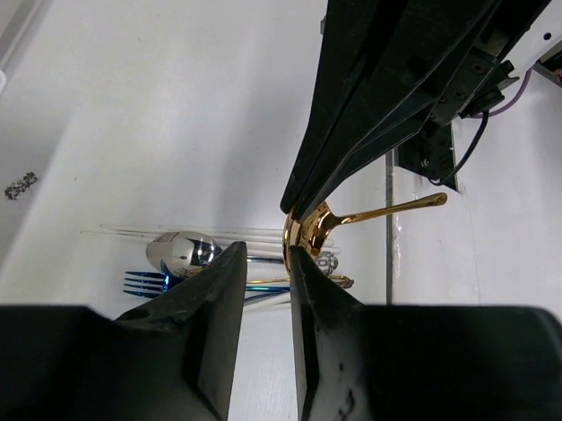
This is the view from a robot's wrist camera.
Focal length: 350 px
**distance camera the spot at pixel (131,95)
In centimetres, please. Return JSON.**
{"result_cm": 36.6}

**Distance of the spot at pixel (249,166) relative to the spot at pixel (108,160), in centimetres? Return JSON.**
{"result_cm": 14.3}

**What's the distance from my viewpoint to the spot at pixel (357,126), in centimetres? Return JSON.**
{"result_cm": 12.8}

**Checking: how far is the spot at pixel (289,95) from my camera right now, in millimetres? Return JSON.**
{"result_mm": 458}

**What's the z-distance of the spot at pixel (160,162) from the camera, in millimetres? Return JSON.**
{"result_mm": 355}

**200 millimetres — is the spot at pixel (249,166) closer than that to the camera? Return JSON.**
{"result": false}

